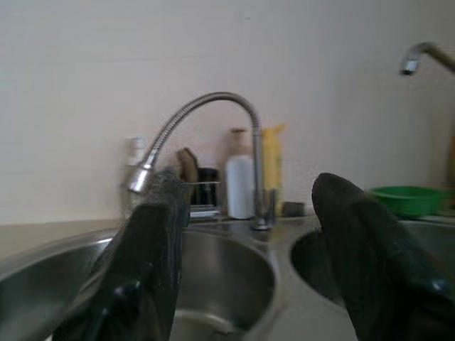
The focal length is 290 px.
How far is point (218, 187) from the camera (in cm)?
59.4
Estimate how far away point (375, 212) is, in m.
0.070
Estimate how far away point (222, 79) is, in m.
0.624
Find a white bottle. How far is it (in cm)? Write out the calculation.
Position in the image: (239, 165)
Edge pixels: (238, 128), (241, 218)
Size in pixels = √((241 − 238)² + (218 − 128)²) = 90 px
Actual size ≈ 18.5 cm
Distance from the camera = focal length × actual size ÷ size in pixels = 290 × 18.5 ÷ 90 = 59.6 cm
